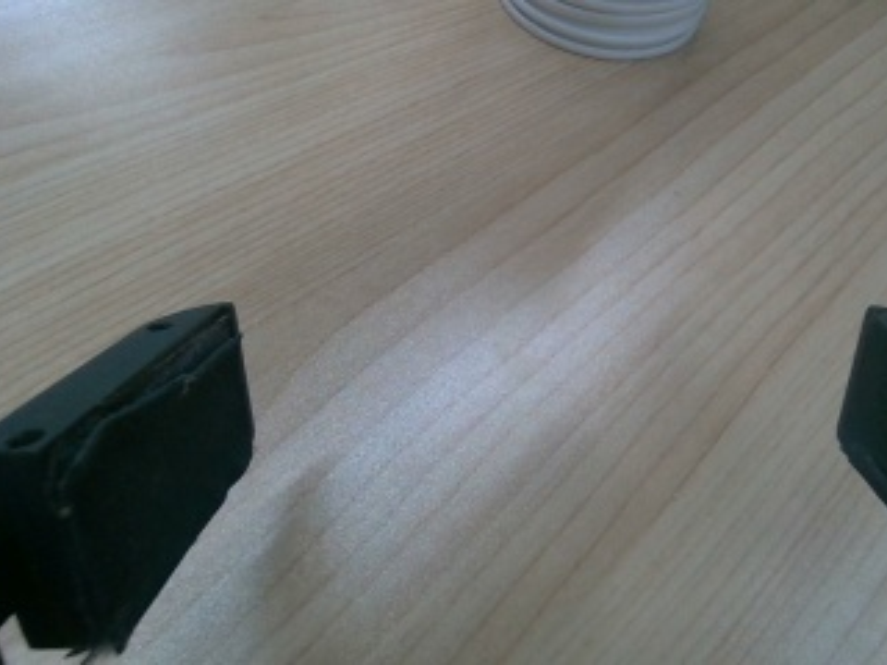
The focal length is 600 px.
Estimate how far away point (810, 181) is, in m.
0.17
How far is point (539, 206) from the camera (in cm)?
15.8
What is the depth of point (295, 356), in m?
0.13
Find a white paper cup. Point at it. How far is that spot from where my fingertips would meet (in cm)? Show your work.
Where the fingertips would meet: pixel (561, 343), depth: about 11.2 cm
White paper cup: pixel (602, 29), depth: about 19.2 cm
Forward = object depth - fingertip depth = 19.2 - 11.2 = 8.0 cm
Right of the fingertips: about 2.1 cm
Down from the fingertips: about -9.9 cm
Distance = sqrt(forward^2 + right^2 + down^2) = sqrt(8.0^2 + 2.1^2 + (-9.9)^2) = 12.9 cm
